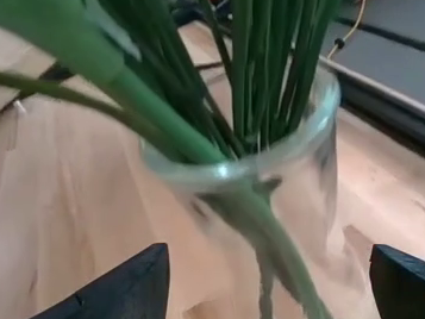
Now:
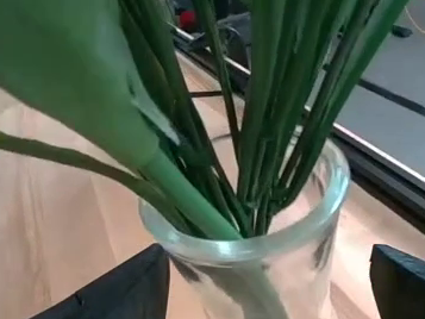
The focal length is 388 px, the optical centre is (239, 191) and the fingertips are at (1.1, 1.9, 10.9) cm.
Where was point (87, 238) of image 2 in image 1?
[125, 210]
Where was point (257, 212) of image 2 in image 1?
[258, 146]
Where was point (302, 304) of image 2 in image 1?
[309, 231]
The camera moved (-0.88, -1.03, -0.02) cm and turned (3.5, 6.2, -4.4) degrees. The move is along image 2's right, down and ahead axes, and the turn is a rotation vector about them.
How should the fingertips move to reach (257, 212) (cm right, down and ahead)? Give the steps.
Same point in image 1: (258, 146)
Lens distortion: small
With the camera's turn undone = (258, 146) rotated by (-3.5, -6.2, 4.4) degrees = (218, 170)
Disparity in y = 170 − 212 = -42 px
Pixels from centre = 170 − 191 = -21 px
Depth = (focal length × move down − pixels from centre × move ahead) / disparity = (388 × (-1.03) − (-21) × (-0.02)) / (-42) = (-399.64 − 0.42) / (-42) = -400.06 / (-42) = 9.5 cm
Right of the camera = (x − centre x) × depth / focal length = (257 − 239) × 9.5 / 388 = 0.4 cm
Down from the camera = (y − centre y) × depth / focal length = (212 − 191) × 9.5 / 388 = 0.5 cm
From the fingertips = (right, down, depth) − fingertips = (0.4, 0.5, 9.5) − (1.1, 1.9, 10.9) = (-0.7, -1.4, -1.4) cm
Between the fingers? maybe
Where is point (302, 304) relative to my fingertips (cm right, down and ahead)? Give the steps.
Same point in image 1: (309, 231)
Lens distortion: small
With the camera's turn undone = (309, 231) rotated by (-3.5, -6.2, 4.4) degrees = (263, 258)
Disparity in y = 258 − 304 = -46 px
Pixels from centre = 258 − 191 = 67 px
Depth = (focal length × move down − pixels from centre × move ahead) / disparity = (388 × (-1.03) − 67 × (-0.02)) / (-46) = (-399.64 − (-1.34)) / (-46) = -398.3 / (-46) = 8.7 cm
Right of the camera = (x − centre x) × depth / focal length = (302 − 239) × 8.7 / 388 = 1.4 cm
Down from the camera = (y − centre y) × depth / focal length = (304 − 191) × 8.7 / 388 = 2.5 cm
From the fingertips = (right, down, depth) − fingertips = (1.4, 2.5, 8.7) − (1.1, 1.9, 10.9) = (0.3, 0.6, -2.2) cm
Between the fingers? yes
